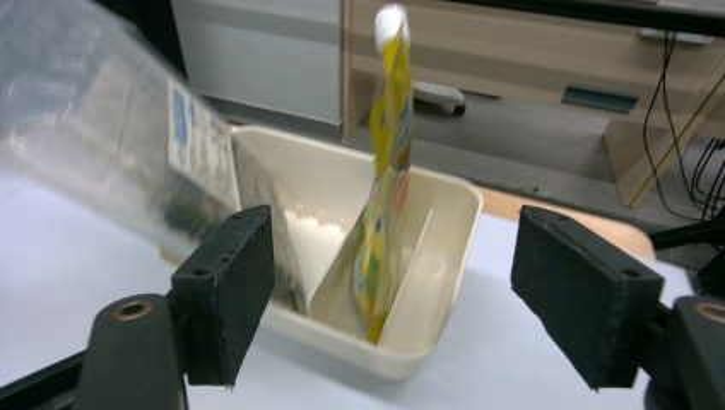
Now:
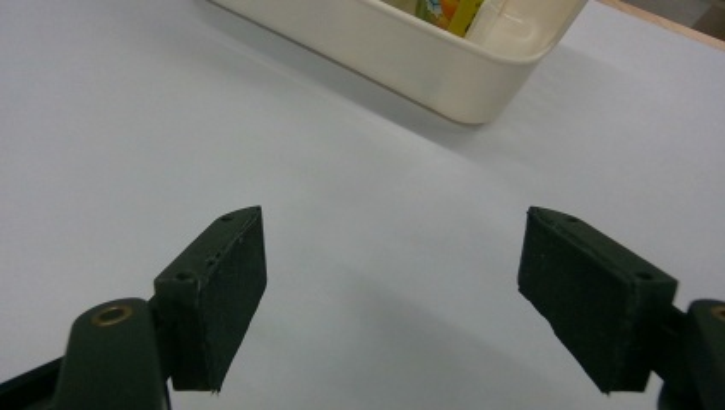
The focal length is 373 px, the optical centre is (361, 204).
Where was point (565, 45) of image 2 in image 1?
[467, 267]
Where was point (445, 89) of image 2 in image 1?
[376, 365]
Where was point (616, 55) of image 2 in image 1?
[508, 267]
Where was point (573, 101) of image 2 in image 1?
[480, 326]
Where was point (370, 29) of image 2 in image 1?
[316, 334]
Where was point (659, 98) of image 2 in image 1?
hidden
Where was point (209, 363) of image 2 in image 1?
on the gripper
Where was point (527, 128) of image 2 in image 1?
[447, 364]
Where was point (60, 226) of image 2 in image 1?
out of view
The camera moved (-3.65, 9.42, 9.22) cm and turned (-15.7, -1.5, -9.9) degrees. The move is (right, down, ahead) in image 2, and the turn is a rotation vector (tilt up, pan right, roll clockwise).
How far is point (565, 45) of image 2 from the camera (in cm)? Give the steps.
In image 1: (467, 267)
Lens distortion: small
With the camera's turn undone = (467, 267) rotated by (15.7, 1.5, 9.9) degrees = (472, 183)
Disparity in y = 183 - 45 = 138 px
Pixels from centre = 183 - 204 = -21 px
Depth = (focal length * move down - pixels from centre * move ahead) / disparity = (373 * 9.42 - (-21) * 9.22) / 138 = (3513.66 - (-193.62)) / 138 = 3707.28 / 138 = 26.9 cm
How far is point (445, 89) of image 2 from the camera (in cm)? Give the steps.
In image 1: (376, 365)
Lens distortion: small
With the camera's turn undone = (376, 365) rotated by (15.7, 1.5, 9.9) degrees = (367, 256)
Disparity in y = 256 - 89 = 167 px
Pixels from centre = 256 - 204 = 52 px
Depth = (focal length * move down - pixels from centre * move ahead) / disparity = (373 * 9.42 - 52 * 9.22) / 167 = (3513.66 - 479.44) / 167 = 3034.22 / 167 = 18.2 cm
